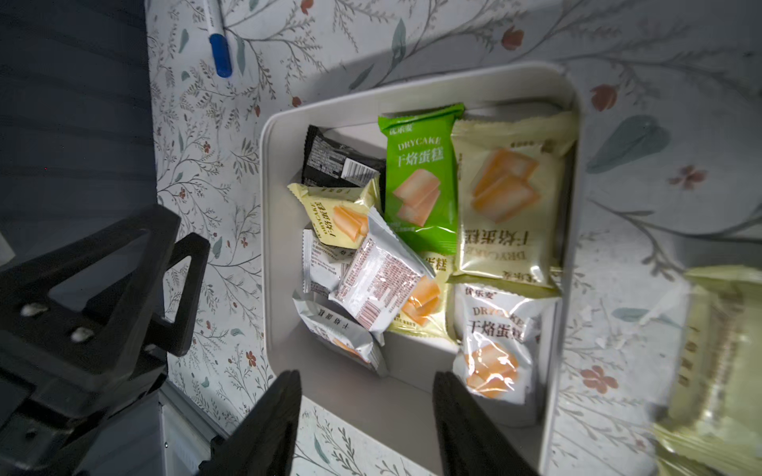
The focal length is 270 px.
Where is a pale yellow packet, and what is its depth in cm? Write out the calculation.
Position in the image: (337, 209)
Edges: (333, 187), (339, 246)
Size in pixels = √((339 - 333)² + (246 - 187)²) = 59 px
Physical size ≈ 4.2 cm
Depth = focal length · physical size / size in pixels = 270 · 4.2 / 59 = 19.2 cm
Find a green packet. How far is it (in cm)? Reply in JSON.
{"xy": [422, 184], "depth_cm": 15.9}
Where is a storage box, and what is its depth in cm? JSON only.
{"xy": [385, 405], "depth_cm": 18.6}
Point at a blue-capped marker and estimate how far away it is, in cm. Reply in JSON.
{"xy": [220, 53], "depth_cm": 29.0}
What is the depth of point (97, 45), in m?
0.389
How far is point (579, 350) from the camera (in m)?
0.147
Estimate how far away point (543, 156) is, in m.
0.116
